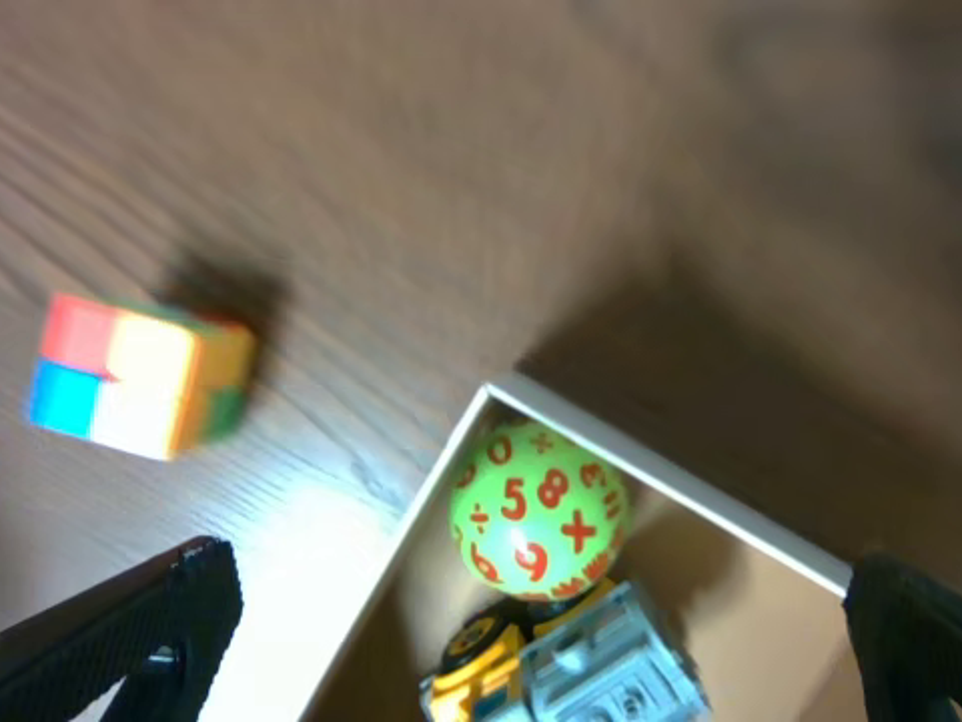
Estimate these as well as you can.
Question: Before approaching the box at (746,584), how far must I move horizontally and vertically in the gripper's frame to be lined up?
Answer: 8.9 cm right; 13.2 cm down

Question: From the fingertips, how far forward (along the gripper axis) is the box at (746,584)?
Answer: 14.1 cm

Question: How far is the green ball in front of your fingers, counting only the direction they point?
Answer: 10.1 cm

